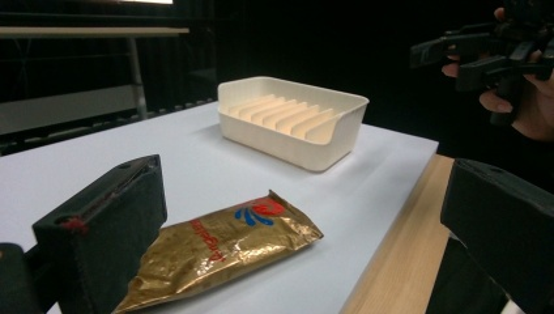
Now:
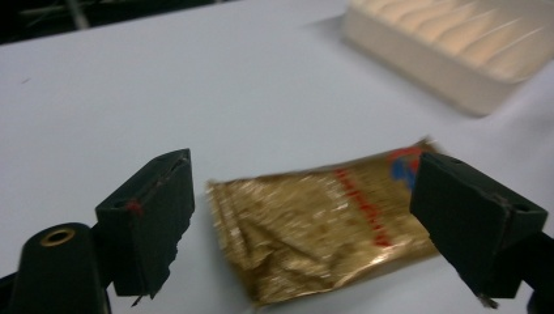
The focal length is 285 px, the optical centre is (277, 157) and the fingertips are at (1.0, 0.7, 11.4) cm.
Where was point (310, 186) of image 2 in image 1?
[169, 233]
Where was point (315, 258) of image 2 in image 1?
[163, 278]
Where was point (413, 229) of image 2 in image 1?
[244, 246]
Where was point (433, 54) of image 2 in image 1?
[275, 136]
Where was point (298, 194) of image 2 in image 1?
[159, 240]
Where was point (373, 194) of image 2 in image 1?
[216, 229]
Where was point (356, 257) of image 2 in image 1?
[194, 271]
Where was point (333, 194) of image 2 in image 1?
[185, 234]
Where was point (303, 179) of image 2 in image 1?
[166, 230]
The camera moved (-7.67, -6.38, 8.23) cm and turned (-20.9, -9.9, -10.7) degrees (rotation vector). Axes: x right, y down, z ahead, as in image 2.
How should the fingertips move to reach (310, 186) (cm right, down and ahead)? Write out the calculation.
Same point in image 1: (169, 233)
Lens distortion: small
Corrected for the turn = (169, 233) rotated by (20.9, 9.9, 10.7) degrees = (222, 111)
Shift in x = 222 - 310 = -88 px
Pixels from centre = 222 - 277 = -55 px
Depth = (focal length × move right - pixels from centre × move ahead) / shift = (285 × (-7.67) - (-55) × 8.23) / (-88) = (-2185.95 - (-452.65)) / (-88) = -1733.3 / (-88) = 19.7 cm
Right of the camera = (x - centre x) × depth / focal length = (310 - 277) × 19.7 / 285 = 2.3 cm
Down from the camera = (y - centre y) × depth / focal length = (186 - 157) × 19.7 / 285 = 2.0 cm
Offset = (right, down, depth) - fingertips = (2.3, 2.0, 19.7) - (1.0, 0.7, 11.4) = (1.3, 1.3, 8.3) cm
If I closed now, would that point be between the fingertips? no
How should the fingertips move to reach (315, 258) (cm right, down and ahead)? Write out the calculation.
Same point in image 1: (163, 278)
Lens distortion: small
Corrected for the turn = (163, 278) rotated by (20.9, 9.9, 10.7) degrees = (214, 149)
Shift in y = 149 - 258 = -109 px
Pixels from centre = 149 - 157 = -8 px
Depth = (focal length × move down - pixels from centre × move ahead) / shift = (285 × (-6.38) - (-8) × 8.23) / (-109) = (-1818.3 - (-65.84)) / (-109) = -1752.46 / (-109) = 16.1 cm
Right of the camera = (x - centre x) × depth / focal length = (315 - 277) × 16.1 / 285 = 2.1 cm
Down from the camera = (y - centre y) × depth / focal length = (258 - 157) × 16.1 / 285 = 5.7 cm
Offset = (right, down, depth) - fingertips = (2.1, 5.7, 16.1) - (1.0, 0.7, 11.4) = (1.1, 5.0, 4.7) cm
If I closed now, would that point be between the fingertips? no
